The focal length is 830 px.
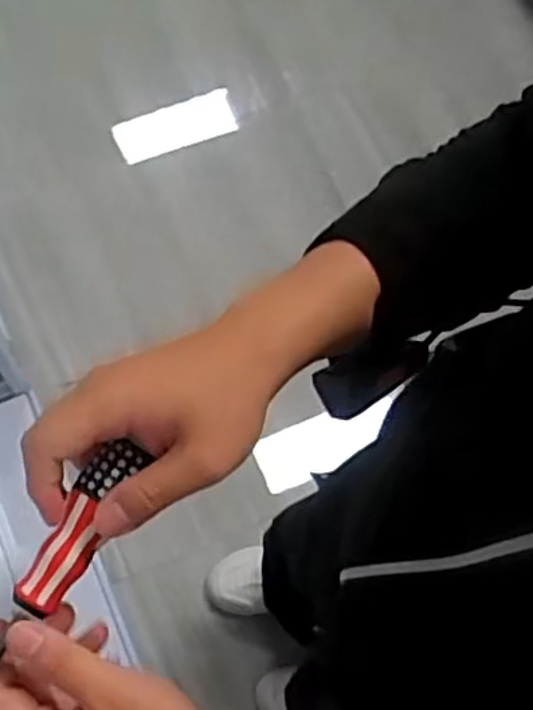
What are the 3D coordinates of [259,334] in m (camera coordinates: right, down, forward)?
(-0.004, -0.010, 0.430)

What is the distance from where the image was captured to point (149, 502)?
395 millimetres

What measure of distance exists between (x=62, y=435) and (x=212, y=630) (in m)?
1.217

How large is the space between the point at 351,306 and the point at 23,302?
161.1cm

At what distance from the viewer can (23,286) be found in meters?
1.914

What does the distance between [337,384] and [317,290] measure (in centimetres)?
8.0

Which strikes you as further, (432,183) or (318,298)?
(432,183)

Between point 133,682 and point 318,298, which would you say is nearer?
point 133,682

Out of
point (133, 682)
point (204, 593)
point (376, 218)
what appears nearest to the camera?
point (133, 682)

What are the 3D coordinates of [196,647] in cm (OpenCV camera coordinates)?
(-12.8, 54.3, 149.3)

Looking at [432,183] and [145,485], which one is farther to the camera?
[432,183]

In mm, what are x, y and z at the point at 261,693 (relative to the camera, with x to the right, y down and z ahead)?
(-8, 594, 1419)

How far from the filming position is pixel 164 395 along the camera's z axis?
1.304ft

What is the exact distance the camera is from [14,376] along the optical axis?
1495 mm

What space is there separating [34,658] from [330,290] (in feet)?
0.783

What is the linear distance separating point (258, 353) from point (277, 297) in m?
0.039

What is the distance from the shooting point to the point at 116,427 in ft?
1.265

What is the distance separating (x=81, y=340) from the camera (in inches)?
79.88

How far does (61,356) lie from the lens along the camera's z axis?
1986 mm

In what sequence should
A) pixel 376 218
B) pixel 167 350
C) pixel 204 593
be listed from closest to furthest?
1. pixel 167 350
2. pixel 376 218
3. pixel 204 593

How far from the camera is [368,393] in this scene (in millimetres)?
503

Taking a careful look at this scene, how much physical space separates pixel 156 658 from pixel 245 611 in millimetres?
185

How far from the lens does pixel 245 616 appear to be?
1518 mm
